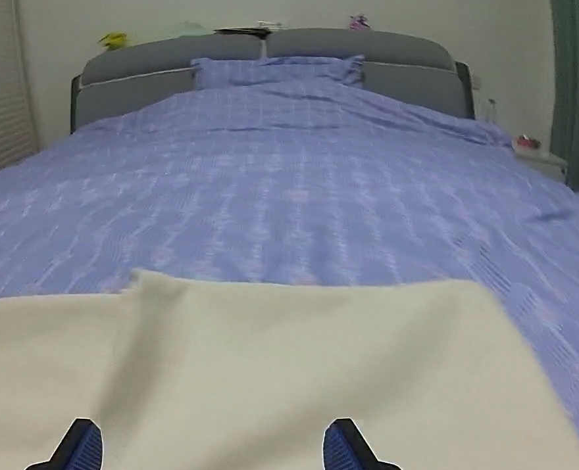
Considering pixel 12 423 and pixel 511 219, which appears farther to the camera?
pixel 511 219

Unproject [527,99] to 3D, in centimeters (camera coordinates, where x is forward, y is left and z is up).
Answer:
(193.5, -136.3, 82.0)

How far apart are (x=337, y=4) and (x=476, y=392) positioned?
80.97 inches

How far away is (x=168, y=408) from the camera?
228 mm

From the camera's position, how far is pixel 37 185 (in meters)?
0.793

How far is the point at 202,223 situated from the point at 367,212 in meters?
0.228

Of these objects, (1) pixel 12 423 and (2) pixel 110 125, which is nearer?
(1) pixel 12 423

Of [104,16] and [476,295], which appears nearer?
[476,295]

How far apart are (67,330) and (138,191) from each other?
41.8 centimetres

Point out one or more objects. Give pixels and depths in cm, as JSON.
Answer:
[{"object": "headboard", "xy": [262, 48], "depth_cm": 176.4}, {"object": "bed", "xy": [305, 177], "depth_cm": 69.5}, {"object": "folded cream pants", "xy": [206, 421], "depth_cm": 22.2}]

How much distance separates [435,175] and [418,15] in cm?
155.8

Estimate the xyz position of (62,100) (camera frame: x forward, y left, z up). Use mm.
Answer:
(2021, 1254, 851)

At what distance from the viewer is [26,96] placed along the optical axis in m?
1.966

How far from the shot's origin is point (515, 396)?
24.7 centimetres

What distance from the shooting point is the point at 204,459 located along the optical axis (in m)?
0.197

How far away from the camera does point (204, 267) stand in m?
0.420

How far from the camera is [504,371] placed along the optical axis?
0.872 ft

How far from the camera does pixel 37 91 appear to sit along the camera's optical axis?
1.999 metres
